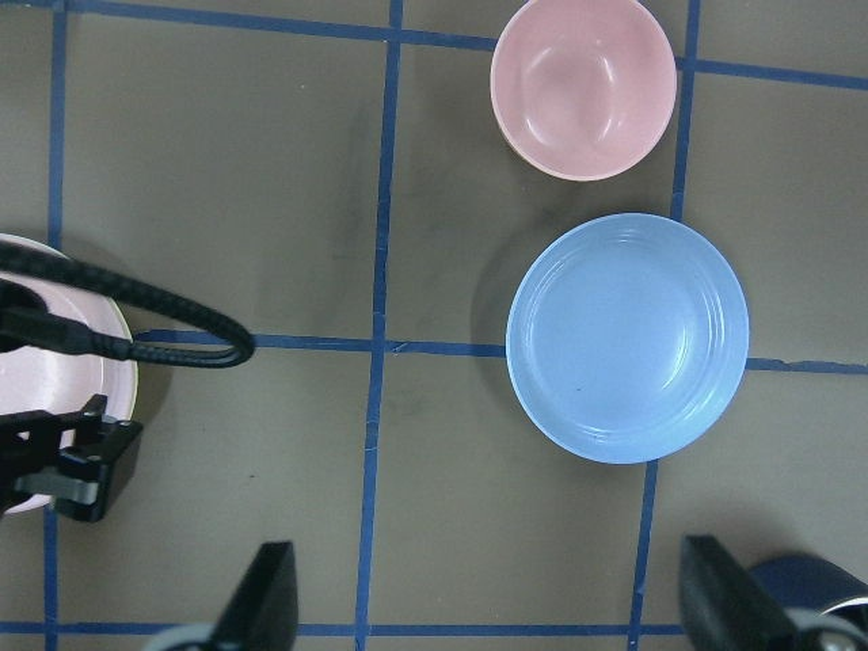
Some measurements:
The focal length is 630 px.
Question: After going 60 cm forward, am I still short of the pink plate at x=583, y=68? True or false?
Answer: false

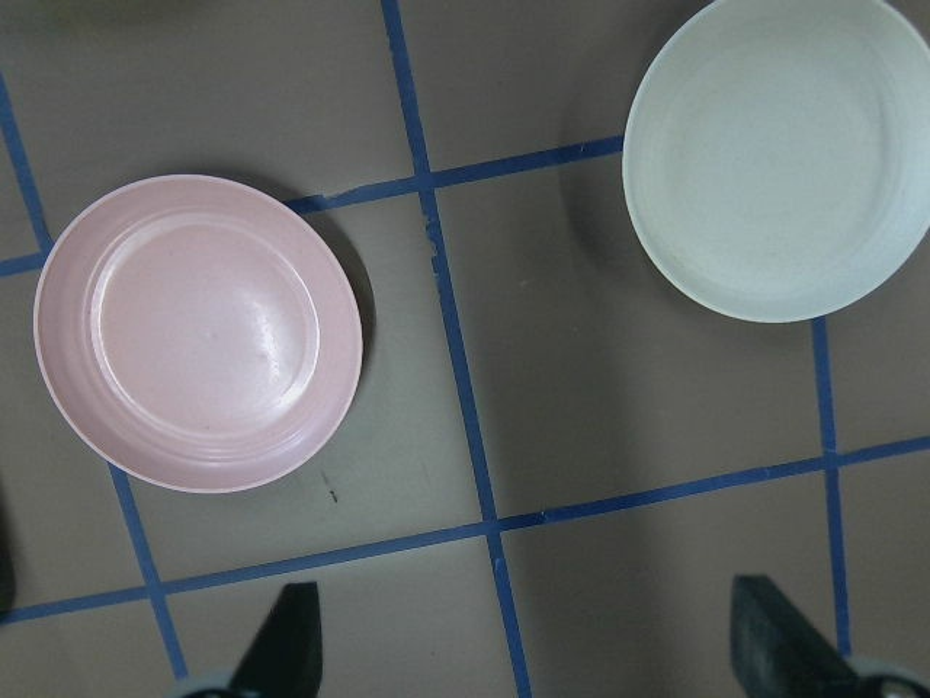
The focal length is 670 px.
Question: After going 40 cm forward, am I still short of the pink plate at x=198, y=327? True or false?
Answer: false

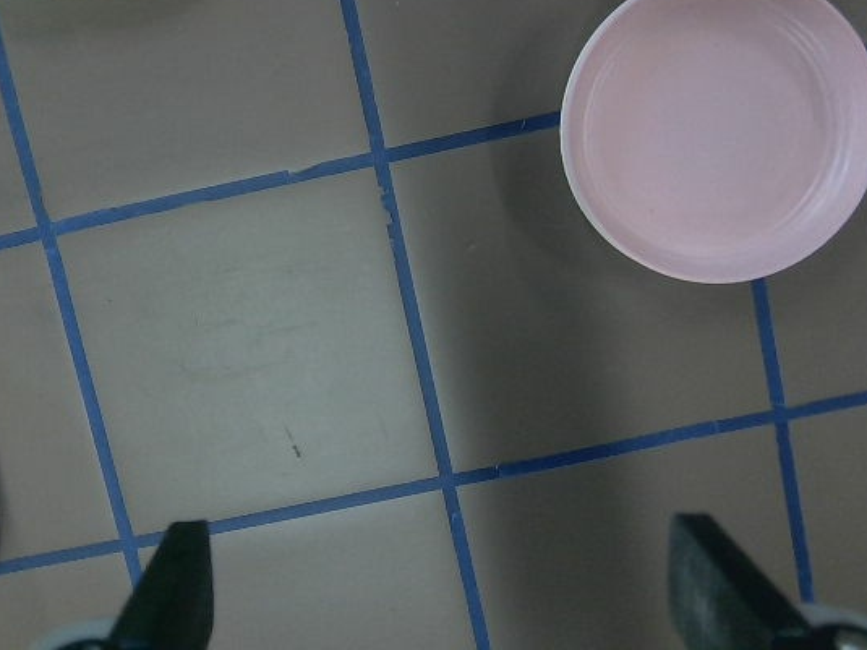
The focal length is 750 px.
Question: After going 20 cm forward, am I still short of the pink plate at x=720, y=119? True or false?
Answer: true

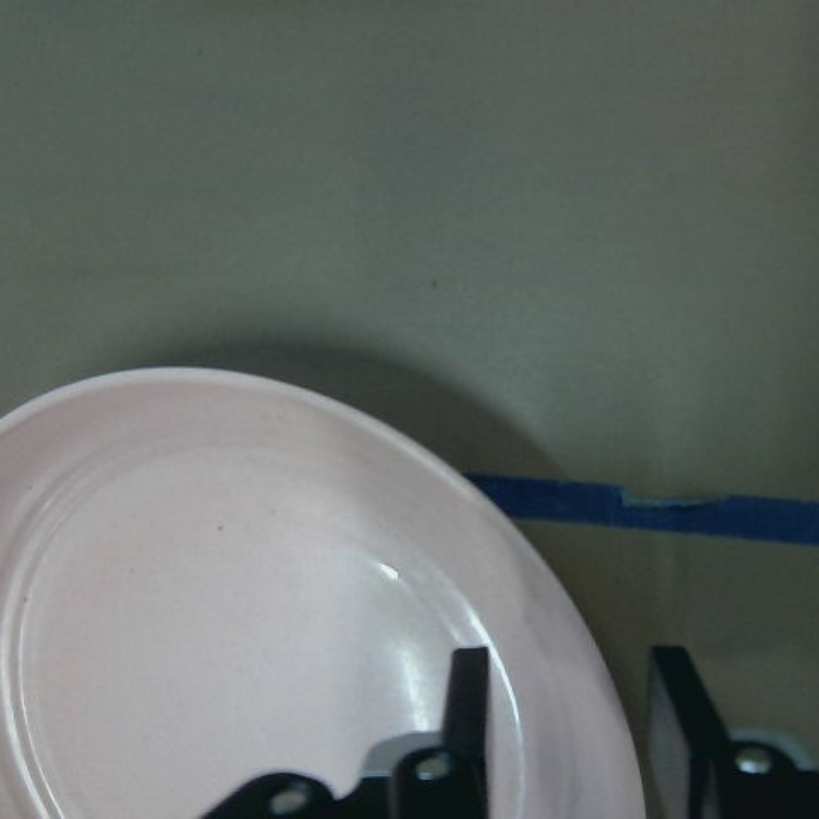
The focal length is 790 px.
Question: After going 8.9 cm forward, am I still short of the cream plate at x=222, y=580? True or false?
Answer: false

